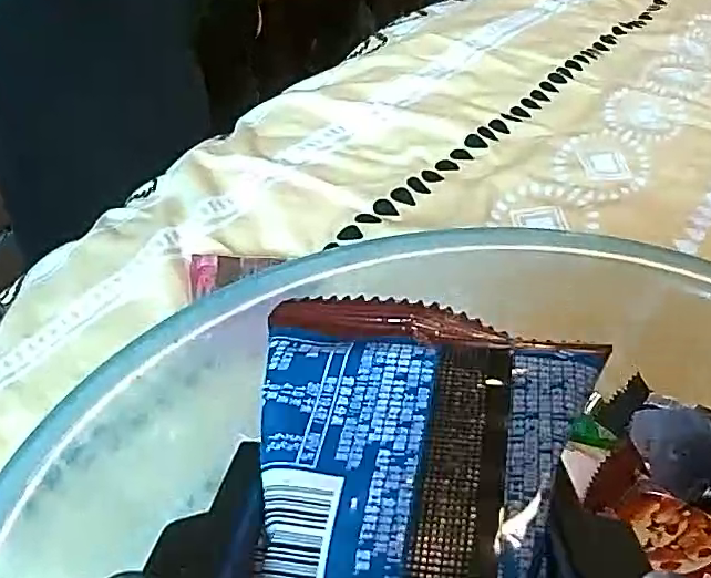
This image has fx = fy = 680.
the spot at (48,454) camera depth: 18.4 centimetres
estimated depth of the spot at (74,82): 44.0 centimetres
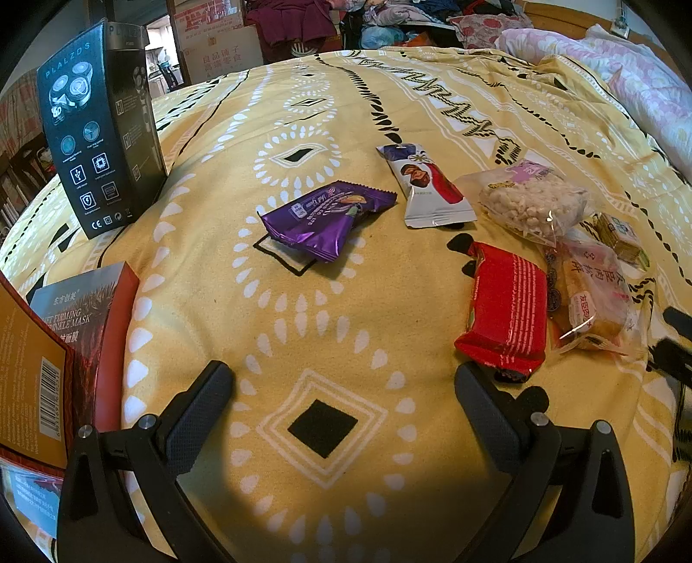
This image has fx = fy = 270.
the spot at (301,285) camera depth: 12.2 centimetres
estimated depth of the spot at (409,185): 15.0 centimetres
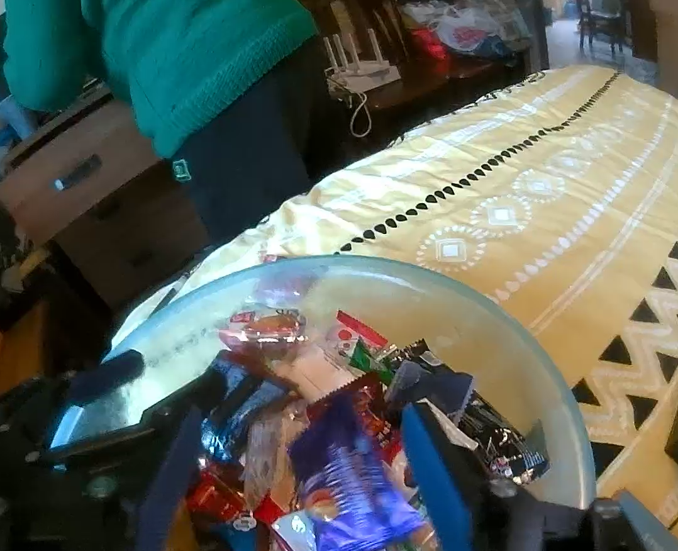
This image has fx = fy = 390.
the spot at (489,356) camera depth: 24.3 centimetres
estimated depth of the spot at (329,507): 15.1 centimetres
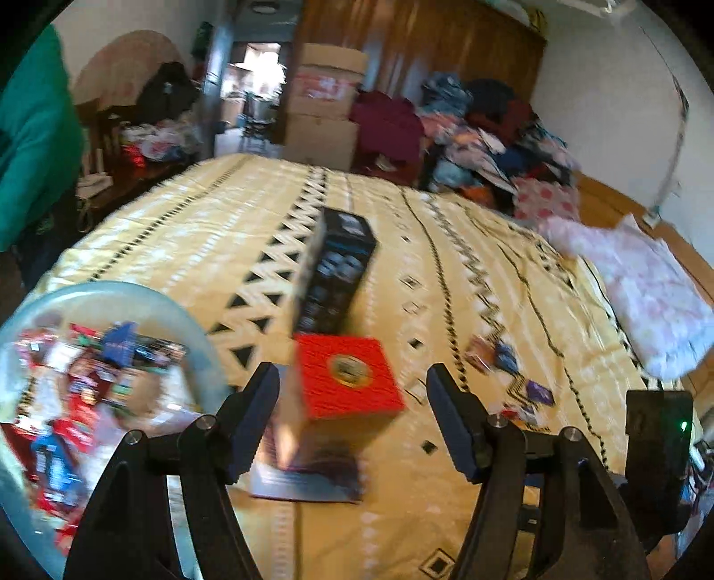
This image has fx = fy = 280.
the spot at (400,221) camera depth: 88.4 centimetres
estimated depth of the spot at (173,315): 24.2 centimetres
